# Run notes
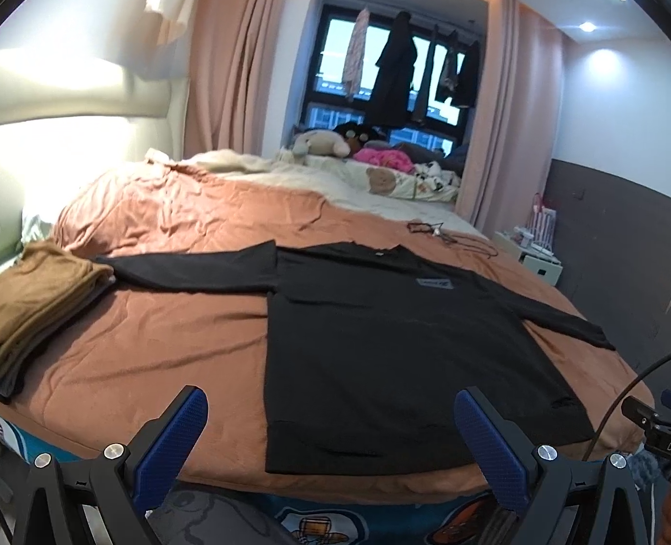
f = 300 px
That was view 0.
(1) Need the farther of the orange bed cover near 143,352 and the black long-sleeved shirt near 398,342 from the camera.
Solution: The black long-sleeved shirt
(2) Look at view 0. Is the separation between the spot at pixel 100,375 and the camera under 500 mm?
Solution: Yes
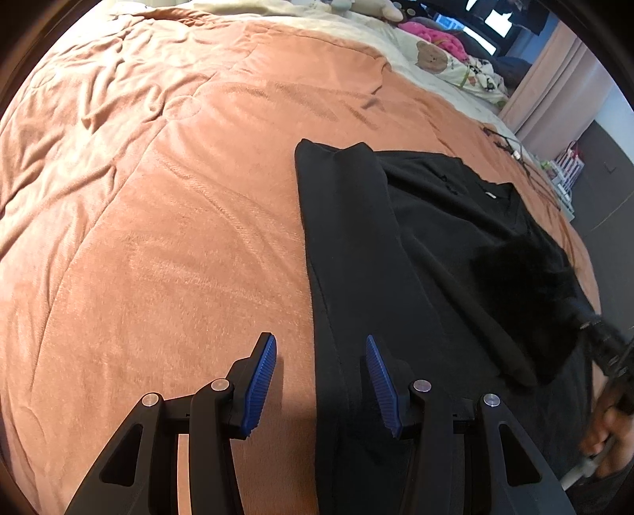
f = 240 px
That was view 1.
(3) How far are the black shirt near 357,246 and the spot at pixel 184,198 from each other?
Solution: 142 mm
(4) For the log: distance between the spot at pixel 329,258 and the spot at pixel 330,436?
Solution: 115 mm
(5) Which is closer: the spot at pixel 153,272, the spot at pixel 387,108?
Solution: The spot at pixel 153,272
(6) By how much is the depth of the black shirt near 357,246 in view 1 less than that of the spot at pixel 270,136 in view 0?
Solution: 1513 mm
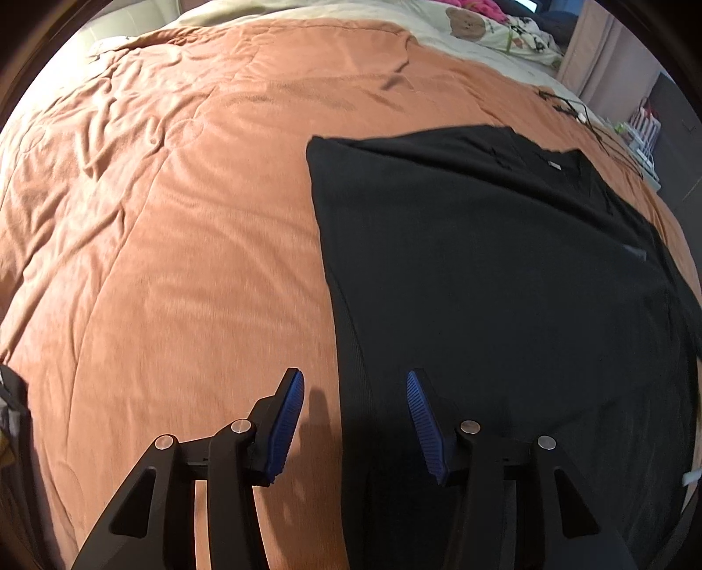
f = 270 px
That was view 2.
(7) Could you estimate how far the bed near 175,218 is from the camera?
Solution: 176 mm
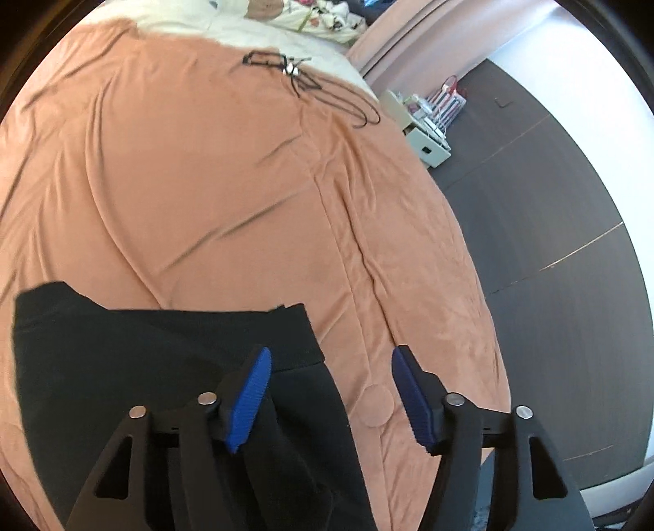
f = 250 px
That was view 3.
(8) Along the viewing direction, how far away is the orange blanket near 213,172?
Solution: 243 mm
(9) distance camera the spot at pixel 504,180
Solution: 1009 mm
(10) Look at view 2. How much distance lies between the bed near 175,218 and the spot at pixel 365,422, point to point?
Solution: 203 mm
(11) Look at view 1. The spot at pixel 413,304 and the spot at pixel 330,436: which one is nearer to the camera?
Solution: The spot at pixel 330,436
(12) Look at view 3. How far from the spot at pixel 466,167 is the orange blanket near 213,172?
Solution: 1419 mm
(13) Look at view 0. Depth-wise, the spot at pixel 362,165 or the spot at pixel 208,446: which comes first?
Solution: The spot at pixel 208,446
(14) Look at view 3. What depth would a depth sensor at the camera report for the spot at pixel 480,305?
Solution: 499 mm
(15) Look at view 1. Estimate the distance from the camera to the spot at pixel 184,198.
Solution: 168 mm
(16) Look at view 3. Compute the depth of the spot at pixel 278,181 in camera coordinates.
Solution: 295 mm
